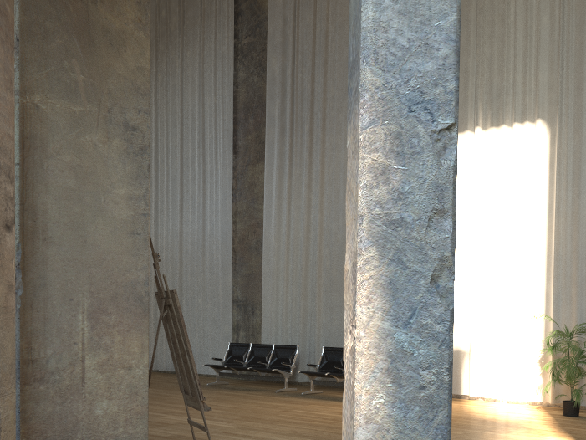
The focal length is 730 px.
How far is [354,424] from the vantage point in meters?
2.31

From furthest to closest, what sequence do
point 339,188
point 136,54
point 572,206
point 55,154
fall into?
point 339,188 → point 572,206 → point 136,54 → point 55,154

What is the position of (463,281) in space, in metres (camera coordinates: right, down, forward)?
(2.82, 1.00, 12.04)

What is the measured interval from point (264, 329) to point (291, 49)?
5.48 metres

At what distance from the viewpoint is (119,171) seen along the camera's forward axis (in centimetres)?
584

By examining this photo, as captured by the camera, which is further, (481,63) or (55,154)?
(481,63)

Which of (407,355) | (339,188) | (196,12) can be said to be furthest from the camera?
(196,12)

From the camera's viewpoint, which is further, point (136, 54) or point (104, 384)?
point (136, 54)

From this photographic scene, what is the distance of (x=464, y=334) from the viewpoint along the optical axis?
469 inches

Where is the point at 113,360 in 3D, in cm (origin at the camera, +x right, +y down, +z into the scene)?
(-137, 106, 560)

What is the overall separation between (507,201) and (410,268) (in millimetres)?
9900

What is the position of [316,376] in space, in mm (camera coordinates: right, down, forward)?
(397, 2680, 12515)

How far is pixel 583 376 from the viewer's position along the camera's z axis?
985 centimetres

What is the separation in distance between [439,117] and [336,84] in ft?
39.6

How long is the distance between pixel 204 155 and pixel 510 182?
7.23m

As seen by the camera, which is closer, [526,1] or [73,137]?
[73,137]

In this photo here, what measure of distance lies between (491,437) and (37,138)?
18.5 feet

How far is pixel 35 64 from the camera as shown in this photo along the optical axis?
17.7 ft

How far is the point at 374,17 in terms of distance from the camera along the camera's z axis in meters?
2.47

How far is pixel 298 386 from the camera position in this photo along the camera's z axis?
13.9m

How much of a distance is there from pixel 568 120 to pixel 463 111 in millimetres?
1813

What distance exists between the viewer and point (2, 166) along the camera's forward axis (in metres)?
4.37

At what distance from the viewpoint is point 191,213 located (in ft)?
54.6
